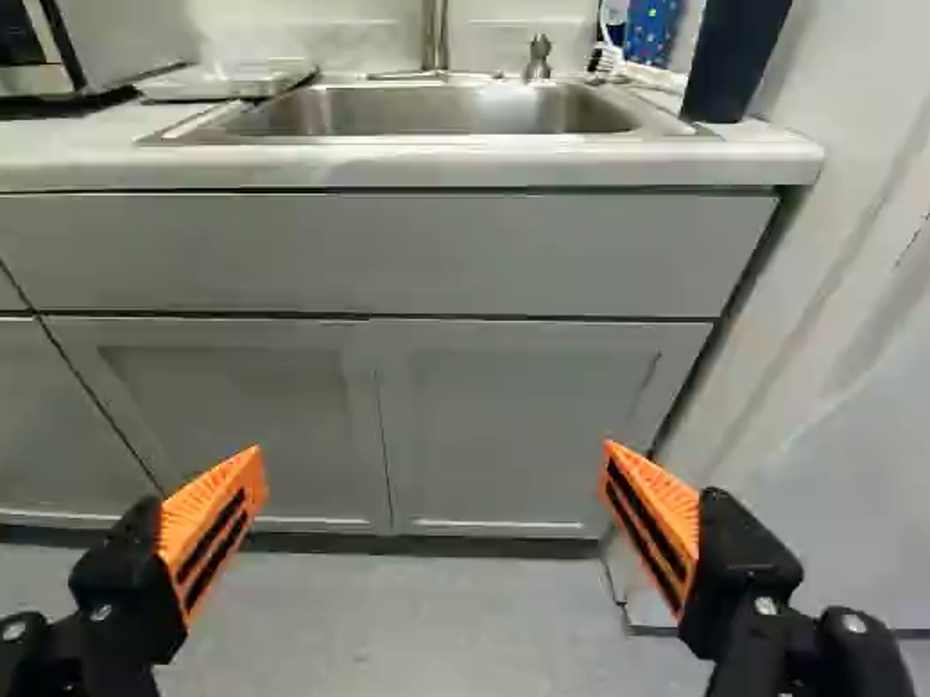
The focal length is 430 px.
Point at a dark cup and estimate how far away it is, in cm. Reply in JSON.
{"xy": [748, 31], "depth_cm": 44.3}
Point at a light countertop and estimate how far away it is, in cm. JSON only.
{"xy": [2, 160], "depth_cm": 45.6}
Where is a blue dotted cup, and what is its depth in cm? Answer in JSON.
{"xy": [654, 20], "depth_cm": 69.6}
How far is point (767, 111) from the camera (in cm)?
50.5
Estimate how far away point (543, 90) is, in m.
0.783
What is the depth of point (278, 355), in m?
0.606
